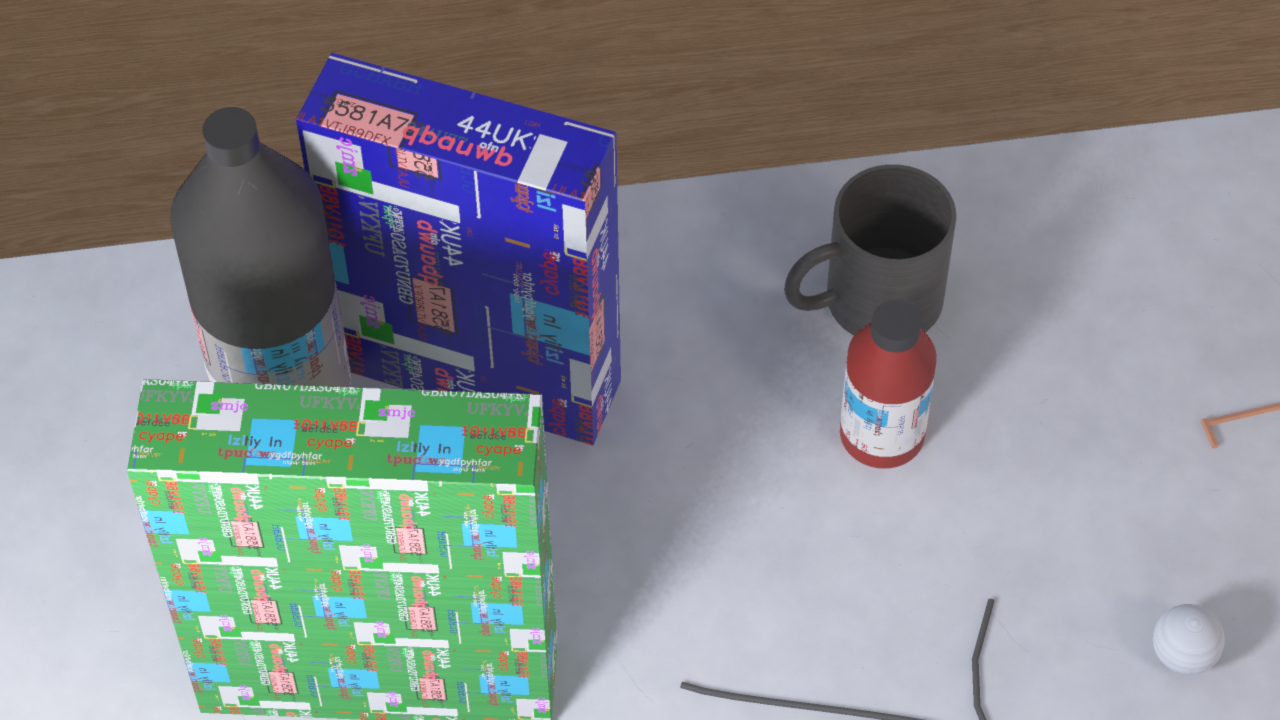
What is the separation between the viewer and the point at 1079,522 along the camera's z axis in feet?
5.860

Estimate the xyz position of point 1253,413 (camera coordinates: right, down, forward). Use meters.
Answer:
(0.396, 0.035, 1.826)

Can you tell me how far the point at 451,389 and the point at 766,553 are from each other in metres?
0.230

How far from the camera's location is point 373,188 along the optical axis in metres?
1.660

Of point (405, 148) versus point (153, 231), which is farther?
point (153, 231)

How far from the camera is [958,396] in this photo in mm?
1838

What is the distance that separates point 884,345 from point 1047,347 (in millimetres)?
187

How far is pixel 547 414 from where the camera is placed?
180.5 centimetres

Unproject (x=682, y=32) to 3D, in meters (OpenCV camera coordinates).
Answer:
(0.046, -0.356, 3.072)

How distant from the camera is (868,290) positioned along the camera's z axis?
1.814 meters

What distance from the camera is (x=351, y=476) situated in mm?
1473

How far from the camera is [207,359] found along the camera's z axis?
1.718 metres

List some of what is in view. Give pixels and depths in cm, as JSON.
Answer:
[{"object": "bottle", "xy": [258, 262], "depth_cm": 160.8}, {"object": "box", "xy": [351, 548], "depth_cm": 153.4}]

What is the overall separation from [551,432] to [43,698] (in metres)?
0.359

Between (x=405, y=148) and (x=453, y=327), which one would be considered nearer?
(x=405, y=148)

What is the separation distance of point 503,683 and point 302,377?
0.224 m

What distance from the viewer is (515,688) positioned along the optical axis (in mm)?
1667
